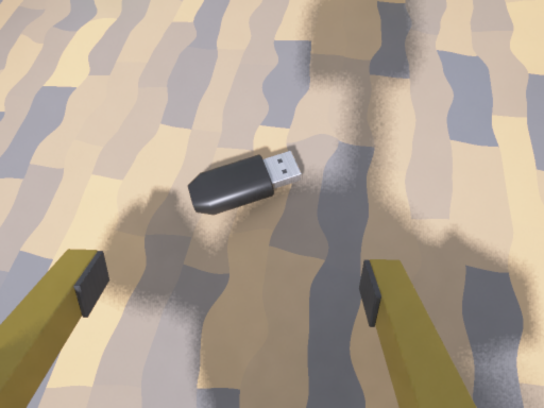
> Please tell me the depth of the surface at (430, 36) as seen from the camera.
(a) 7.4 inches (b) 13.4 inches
(a) 7.4 inches
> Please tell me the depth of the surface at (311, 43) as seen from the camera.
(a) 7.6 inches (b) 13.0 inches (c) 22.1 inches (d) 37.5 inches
(a) 7.6 inches
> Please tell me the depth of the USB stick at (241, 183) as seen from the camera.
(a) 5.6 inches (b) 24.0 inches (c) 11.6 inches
(a) 5.6 inches
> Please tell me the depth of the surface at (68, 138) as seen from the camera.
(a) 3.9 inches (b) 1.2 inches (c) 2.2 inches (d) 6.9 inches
(d) 6.9 inches
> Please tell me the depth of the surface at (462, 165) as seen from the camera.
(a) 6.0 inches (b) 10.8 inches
(a) 6.0 inches
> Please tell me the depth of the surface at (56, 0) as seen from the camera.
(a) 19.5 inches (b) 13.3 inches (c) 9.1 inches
(c) 9.1 inches
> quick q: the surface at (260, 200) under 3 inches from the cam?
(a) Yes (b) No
(b) No
